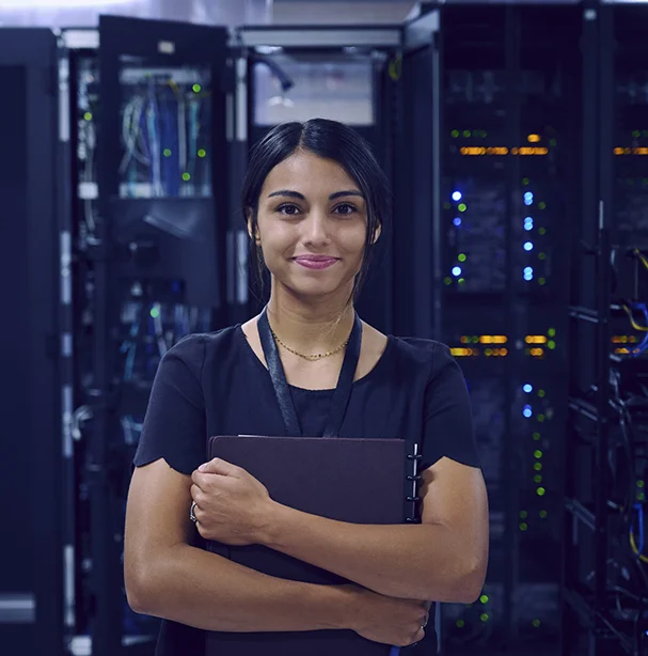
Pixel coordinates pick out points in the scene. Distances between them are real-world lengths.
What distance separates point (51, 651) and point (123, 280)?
128 cm

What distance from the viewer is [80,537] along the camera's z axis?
337 centimetres

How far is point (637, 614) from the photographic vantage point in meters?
2.70

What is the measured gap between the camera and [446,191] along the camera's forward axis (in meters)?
3.21

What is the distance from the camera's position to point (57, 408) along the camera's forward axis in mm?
3258

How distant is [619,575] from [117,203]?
194cm

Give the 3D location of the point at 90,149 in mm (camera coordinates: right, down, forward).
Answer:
(-803, -614, 3371)

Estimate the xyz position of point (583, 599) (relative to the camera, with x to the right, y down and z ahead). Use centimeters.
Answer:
(79, 82, 298)

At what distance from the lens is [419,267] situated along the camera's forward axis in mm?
3234

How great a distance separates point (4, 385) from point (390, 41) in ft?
6.12

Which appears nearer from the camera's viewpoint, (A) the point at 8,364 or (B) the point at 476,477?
(B) the point at 476,477

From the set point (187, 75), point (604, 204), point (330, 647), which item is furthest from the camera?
point (187, 75)

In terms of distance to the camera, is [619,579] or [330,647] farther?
[619,579]

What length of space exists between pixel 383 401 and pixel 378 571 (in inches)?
8.9

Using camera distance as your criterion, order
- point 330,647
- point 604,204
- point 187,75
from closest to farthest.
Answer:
point 330,647
point 604,204
point 187,75

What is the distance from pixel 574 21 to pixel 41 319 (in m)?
1.99

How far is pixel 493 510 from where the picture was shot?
3209 millimetres

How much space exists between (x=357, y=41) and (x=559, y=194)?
33.7 inches

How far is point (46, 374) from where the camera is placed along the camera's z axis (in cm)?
325

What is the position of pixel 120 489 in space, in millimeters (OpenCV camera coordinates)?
(-651, 516, 3131)

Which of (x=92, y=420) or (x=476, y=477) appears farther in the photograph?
(x=92, y=420)

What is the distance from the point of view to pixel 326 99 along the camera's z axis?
3.38 meters

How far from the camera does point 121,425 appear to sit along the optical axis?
3.15 m
